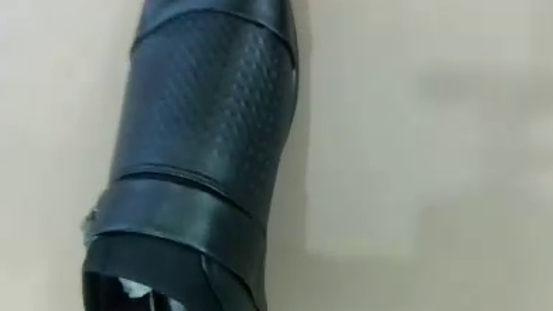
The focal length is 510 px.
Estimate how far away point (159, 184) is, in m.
0.184
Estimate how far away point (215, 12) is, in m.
0.200
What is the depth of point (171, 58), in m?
0.201
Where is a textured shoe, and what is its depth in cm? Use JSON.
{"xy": [177, 225], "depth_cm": 17.9}
